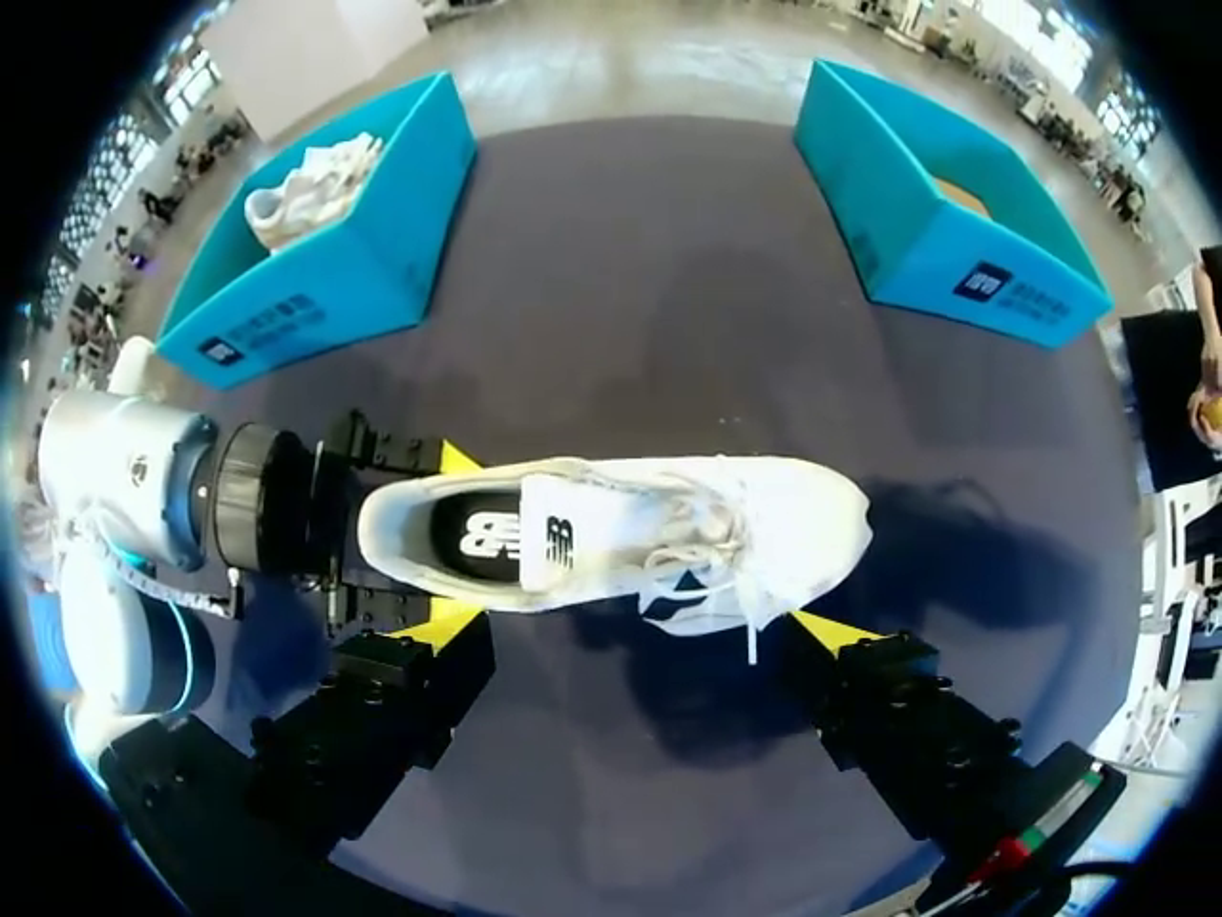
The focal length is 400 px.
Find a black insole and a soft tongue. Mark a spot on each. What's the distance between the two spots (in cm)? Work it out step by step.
Black insole: pixel (472, 526), depth ≈ 23.1 cm
Soft tongue: pixel (583, 530), depth ≈ 16.3 cm
Difference across the image ≈ 8.0 cm
Depth difference = 23.1 - 16.3 = 6.8 cm
Straight-line distance = sqrt(difference across the image^2 + depth difference^2) = sqrt(8.0^2 + 6.8^2) = 10.5 cm
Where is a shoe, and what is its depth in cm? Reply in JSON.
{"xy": [722, 543], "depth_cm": 18.2}
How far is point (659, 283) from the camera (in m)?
0.310
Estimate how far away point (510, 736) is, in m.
0.235
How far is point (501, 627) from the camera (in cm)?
25.3
